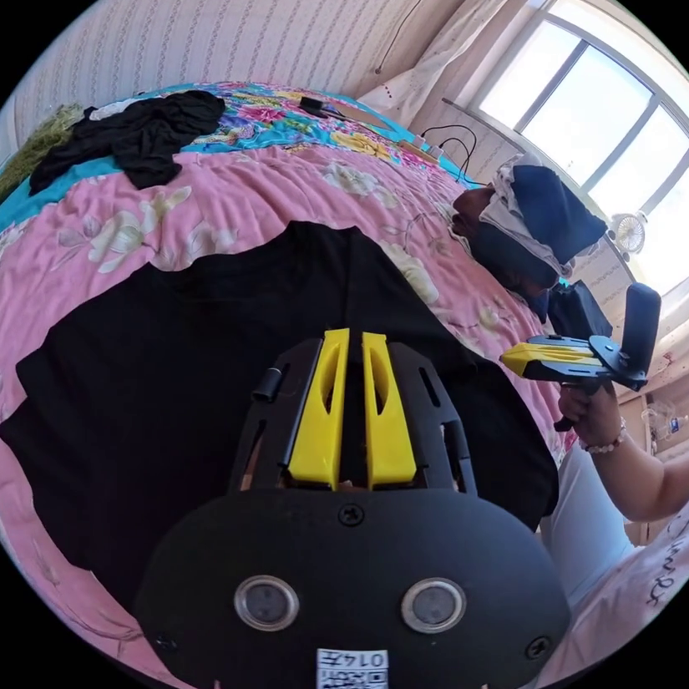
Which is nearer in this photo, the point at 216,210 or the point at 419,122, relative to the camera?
the point at 216,210

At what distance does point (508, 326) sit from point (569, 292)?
0.341 metres

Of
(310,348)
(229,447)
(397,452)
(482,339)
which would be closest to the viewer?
(397,452)

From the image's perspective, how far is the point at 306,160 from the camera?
1.239 feet

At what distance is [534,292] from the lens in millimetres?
380

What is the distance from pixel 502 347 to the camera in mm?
305

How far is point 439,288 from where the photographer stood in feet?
1.061

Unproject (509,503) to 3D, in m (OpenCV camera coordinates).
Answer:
(0.187, 0.190, 0.196)

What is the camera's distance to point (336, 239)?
11.01 inches

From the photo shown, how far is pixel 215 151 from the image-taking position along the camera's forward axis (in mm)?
318

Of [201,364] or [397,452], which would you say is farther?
[201,364]

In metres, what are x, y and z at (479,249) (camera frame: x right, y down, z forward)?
(0.278, -0.195, 0.410)

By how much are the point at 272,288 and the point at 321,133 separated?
1.920 ft

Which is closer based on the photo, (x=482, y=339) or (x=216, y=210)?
(x=216, y=210)

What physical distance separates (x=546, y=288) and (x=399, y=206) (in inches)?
13.54

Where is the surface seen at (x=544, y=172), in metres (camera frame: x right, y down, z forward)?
(0.390, -0.336, 0.276)

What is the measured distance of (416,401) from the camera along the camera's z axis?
8.2 centimetres

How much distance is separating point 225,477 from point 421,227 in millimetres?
451

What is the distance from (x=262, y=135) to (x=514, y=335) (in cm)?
69.0

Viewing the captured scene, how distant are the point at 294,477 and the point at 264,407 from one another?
0.090 feet

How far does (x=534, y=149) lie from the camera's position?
0.864 meters

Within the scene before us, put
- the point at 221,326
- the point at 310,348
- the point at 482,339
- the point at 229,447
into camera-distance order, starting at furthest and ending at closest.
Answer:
the point at 482,339
the point at 221,326
the point at 229,447
the point at 310,348

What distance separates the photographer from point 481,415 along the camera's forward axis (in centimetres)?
23.5
